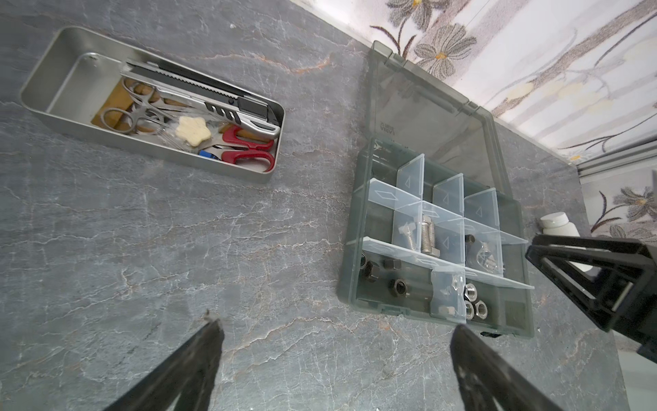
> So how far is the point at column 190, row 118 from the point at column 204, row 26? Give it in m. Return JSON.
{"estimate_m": 0.129}
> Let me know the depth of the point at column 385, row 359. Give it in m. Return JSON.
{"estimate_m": 0.272}
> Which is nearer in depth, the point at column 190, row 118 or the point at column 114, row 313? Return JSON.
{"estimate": "point at column 114, row 313"}
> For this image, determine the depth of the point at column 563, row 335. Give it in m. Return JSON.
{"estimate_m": 0.426}
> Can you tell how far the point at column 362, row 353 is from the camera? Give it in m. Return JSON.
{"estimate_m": 0.263}
